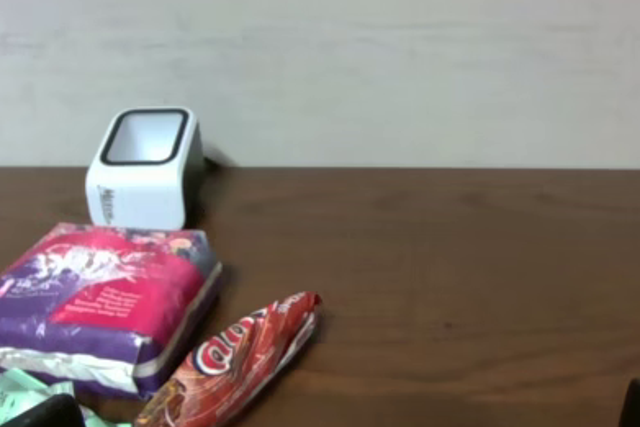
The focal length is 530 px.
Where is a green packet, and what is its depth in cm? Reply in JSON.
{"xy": [22, 391], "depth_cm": 28.5}
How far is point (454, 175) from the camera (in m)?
0.587
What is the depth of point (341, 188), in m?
0.565
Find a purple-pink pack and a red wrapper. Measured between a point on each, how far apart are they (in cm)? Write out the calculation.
Purple-pink pack: at (82, 318), depth ≈ 29.9 cm
Red wrapper: at (233, 365), depth ≈ 30.0 cm
Gap across the image ≈ 8.9 cm
Depth gap = 30.0 - 29.9 = 0.1 cm
Straight-line distance = √(gap across the image² + depth gap²) = √(8.9² + 0.1²) = 8.9 cm
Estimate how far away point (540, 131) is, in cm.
57.5
